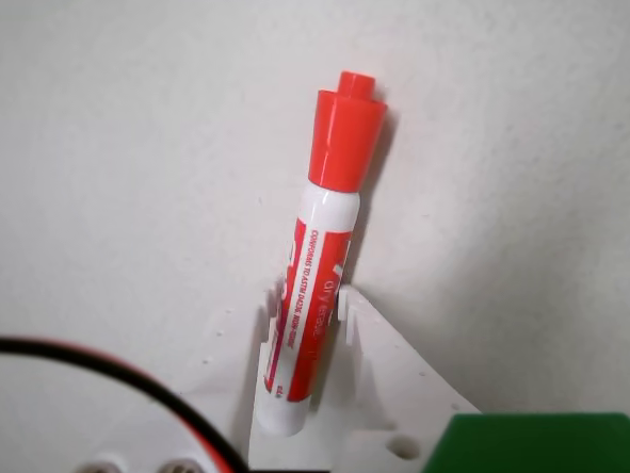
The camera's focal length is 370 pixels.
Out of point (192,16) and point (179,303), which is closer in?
point (192,16)
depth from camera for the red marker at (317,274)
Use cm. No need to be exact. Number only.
11
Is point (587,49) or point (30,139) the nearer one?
point (587,49)
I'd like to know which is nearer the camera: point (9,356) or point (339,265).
point (339,265)
